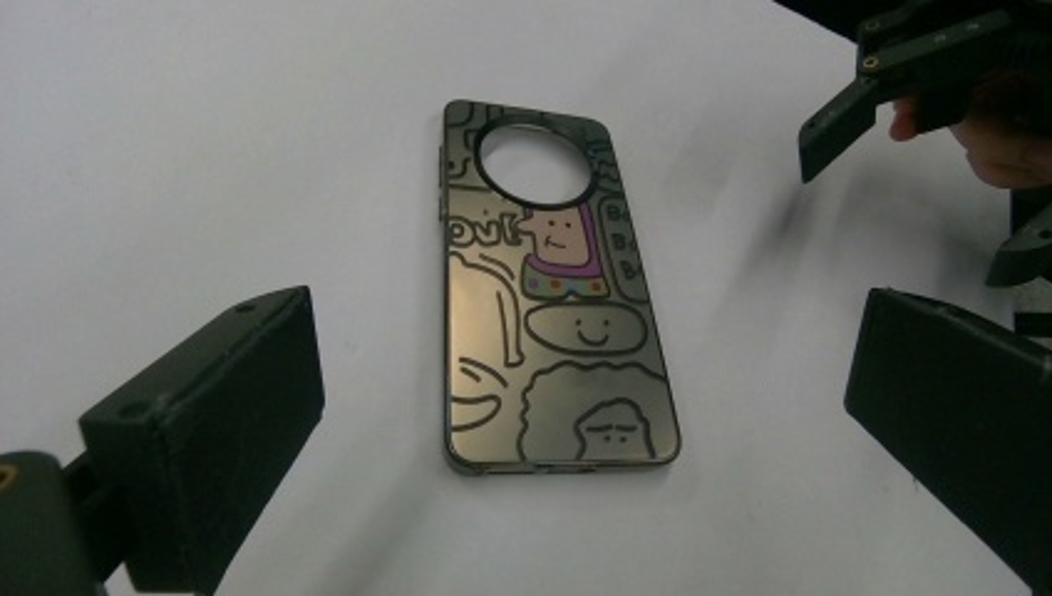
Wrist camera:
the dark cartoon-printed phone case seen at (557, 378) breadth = 77 mm
